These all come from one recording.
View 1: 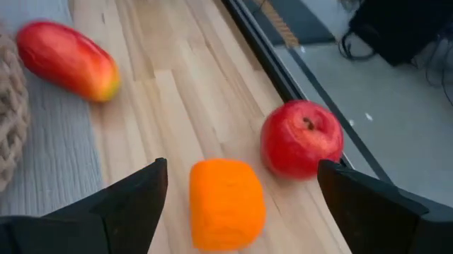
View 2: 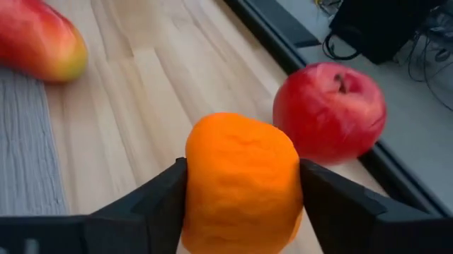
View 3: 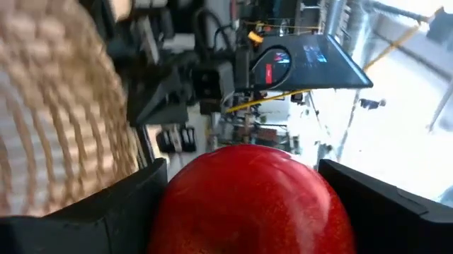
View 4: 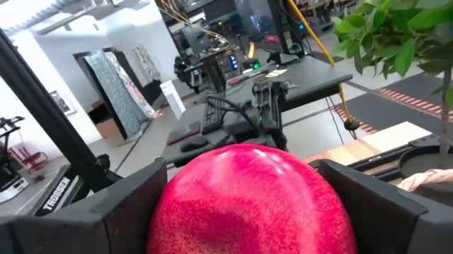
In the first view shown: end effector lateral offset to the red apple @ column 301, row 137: Right by 2.3 inches
